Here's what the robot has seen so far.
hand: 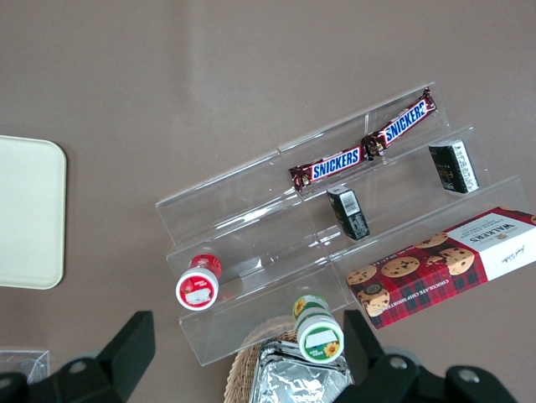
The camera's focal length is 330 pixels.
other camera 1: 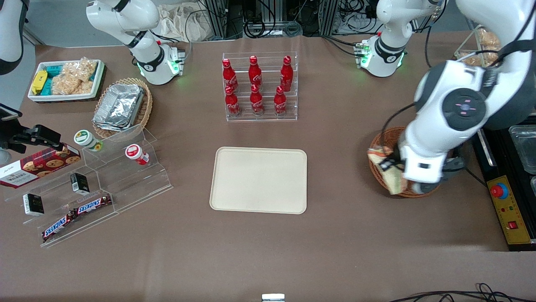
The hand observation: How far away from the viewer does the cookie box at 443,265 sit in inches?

14.9 inches

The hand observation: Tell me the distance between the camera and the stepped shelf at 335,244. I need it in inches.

23.4 inches

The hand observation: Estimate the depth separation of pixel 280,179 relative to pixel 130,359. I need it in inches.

18.2 inches

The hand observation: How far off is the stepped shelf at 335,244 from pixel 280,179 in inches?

6.0 inches

